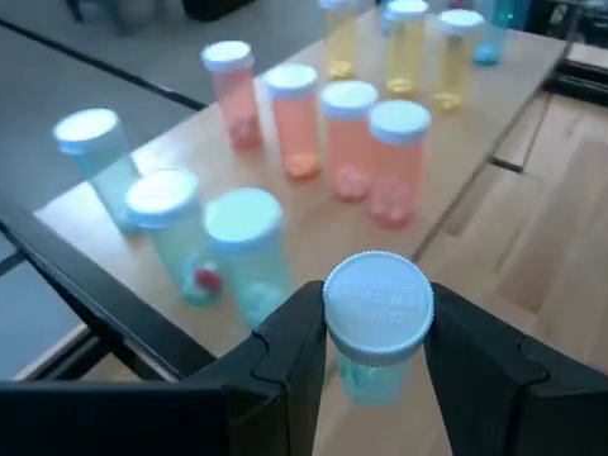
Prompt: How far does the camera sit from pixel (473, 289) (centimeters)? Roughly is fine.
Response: Around 35 cm.

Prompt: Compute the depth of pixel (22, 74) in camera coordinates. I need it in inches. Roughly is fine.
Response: Around 106 in.

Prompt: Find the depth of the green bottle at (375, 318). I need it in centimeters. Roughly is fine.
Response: Around 9 cm.

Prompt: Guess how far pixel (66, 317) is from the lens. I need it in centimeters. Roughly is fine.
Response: Around 144 cm.

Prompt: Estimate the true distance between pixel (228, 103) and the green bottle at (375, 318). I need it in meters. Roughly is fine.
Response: Around 0.20 m.

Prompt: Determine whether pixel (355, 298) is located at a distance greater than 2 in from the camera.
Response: Yes.

